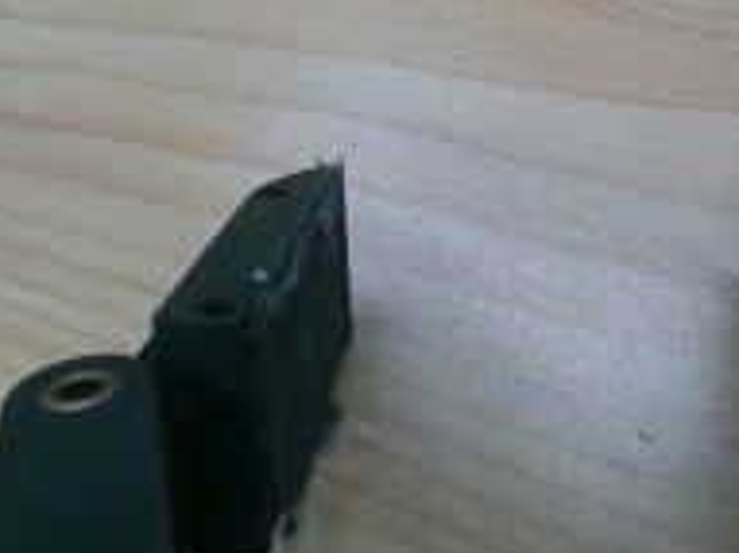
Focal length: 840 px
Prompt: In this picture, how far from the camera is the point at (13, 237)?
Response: 12.4 cm

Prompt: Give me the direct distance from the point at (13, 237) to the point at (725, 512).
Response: 10.0 cm

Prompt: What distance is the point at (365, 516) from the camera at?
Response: 10.2 cm

